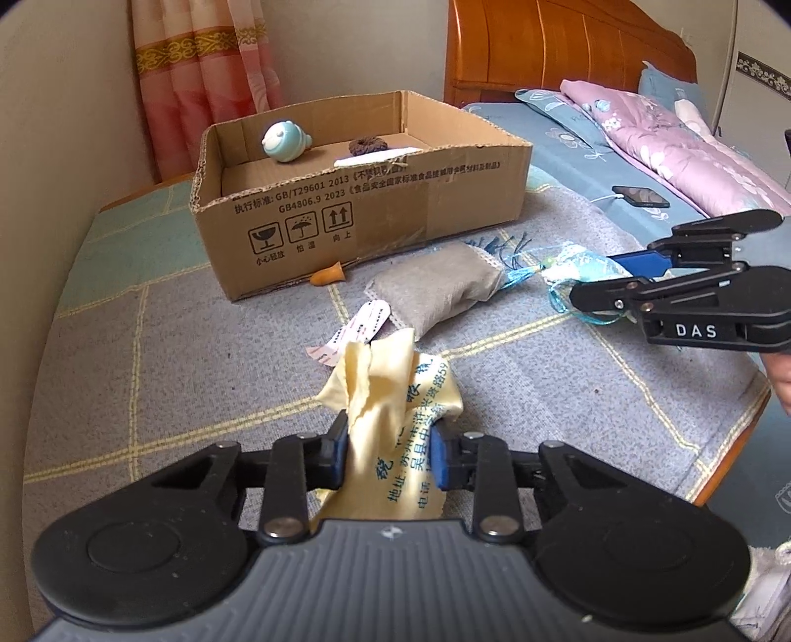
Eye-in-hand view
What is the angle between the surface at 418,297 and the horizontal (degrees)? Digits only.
17
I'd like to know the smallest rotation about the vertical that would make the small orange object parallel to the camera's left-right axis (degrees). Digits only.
10
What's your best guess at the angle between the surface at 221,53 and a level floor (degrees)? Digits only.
86
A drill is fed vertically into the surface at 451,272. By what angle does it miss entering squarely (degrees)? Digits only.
10
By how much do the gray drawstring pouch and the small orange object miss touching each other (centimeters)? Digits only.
1.8
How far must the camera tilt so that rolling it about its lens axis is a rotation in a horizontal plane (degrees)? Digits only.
42
